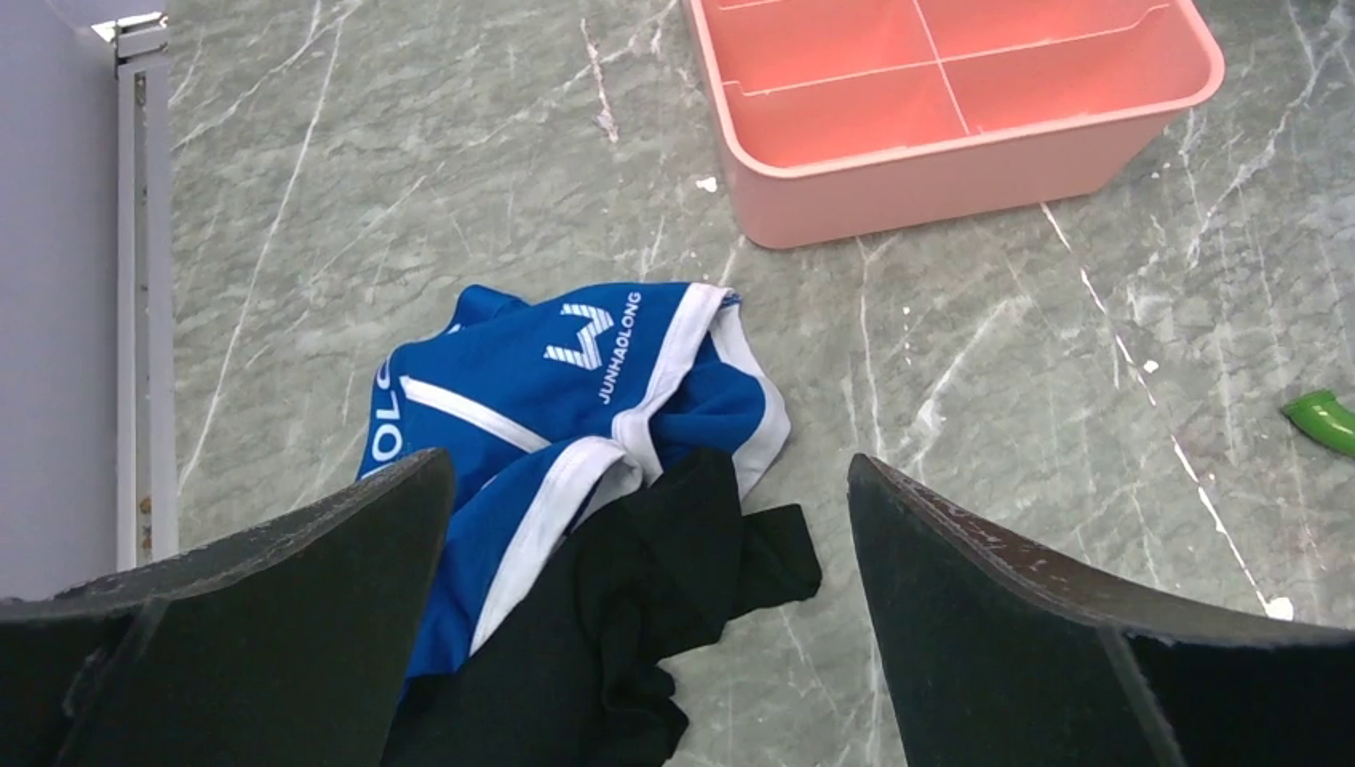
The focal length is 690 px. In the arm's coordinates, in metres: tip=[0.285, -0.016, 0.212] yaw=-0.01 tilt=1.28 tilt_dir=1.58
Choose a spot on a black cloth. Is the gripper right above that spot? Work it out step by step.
Black cloth: pixel (556, 699)
Spot straight below the gripper: (682, 567)
Offset right in the picture ≈ -0.050 m
Offset up in the picture ≈ -0.053 m
Picture right, in the arm's axes = (cos(yaw), sin(yaw)) = (cos(-0.01), sin(-0.01)) = (1.000, -0.010)
Picture up, in the arm's axes = (-sin(yaw), cos(yaw)) = (0.010, 1.000)
Move = offset right * picture right + offset up * picture up = -0.050 * (1.000, -0.010) + (-0.053) * (0.010, 1.000) = (-0.051, -0.052) m
Target = tip + move = (0.285, -0.016) + (-0.051, -0.052) = (0.234, -0.068) m
Distance to move = sqrt((-0.051)^2 + (-0.052)^2) = 0.073 m
Lined up (within 0.02 m)? 0.073 >= 0.02, so no
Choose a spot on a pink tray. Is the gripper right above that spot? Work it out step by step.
Pink tray: pixel (914, 111)
Spot straight below the gripper: (682, 567)
Offset right in the picture ≈ 0.123 m
Offset up in the picture ≈ 0.238 m
Picture right, in the arm's axes = (cos(yaw), sin(yaw)) = (cos(-0.01), sin(-0.01)) = (1.000, -0.010)
Picture up, in the arm's axes = (-sin(yaw), cos(yaw)) = (0.010, 1.000)
Move = offset right * picture right + offset up * picture up = 0.123 * (1.000, -0.010) + 0.238 * (0.010, 1.000) = (0.125, 0.237) m
Target = tip + move = (0.285, -0.016) + (0.125, 0.237) = (0.410, 0.221) m
Distance to move = sqrt(0.125^2 + 0.237^2) = 0.268 m
Lined up (within 0.02 m)? 0.268 >= 0.02, so no
